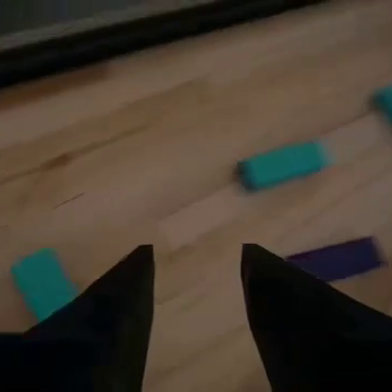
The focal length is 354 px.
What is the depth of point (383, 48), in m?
0.345
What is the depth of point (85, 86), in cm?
24.9
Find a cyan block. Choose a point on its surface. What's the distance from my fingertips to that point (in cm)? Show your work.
Where the fingertips would meet: pixel (197, 261), depth ~ 11.0 cm
Cyan block: pixel (40, 284), depth ~ 19.3 cm
Ahead = object depth - fingertip depth = 19.3 - 11.0 = 8.3 cm
Right of the fingertips ~ -7.8 cm
Down from the fingertips ~ 2.8 cm
Total distance = sqrt(ahead**2 + right**2 + down**2) = sqrt(8.3**2 + (-7.8)**2 + 2.8**2) = 11.7 cm
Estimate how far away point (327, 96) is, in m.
0.306
